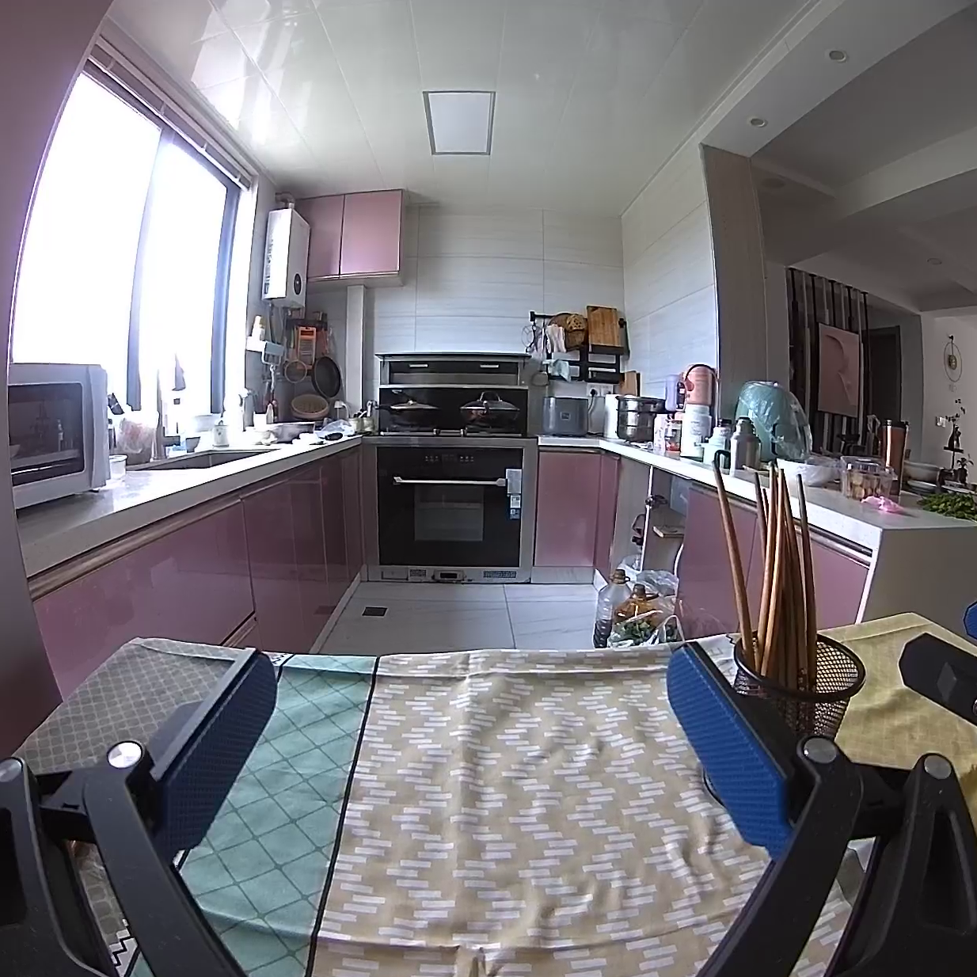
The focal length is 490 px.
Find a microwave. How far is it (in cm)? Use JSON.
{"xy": [60, 455], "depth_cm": 64.4}
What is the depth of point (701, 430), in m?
1.77
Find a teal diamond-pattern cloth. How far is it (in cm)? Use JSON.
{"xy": [262, 863], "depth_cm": 19.3}
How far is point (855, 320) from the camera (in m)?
2.87
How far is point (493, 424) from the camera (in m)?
2.61
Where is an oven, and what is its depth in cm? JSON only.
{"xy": [451, 505], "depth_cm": 255.0}
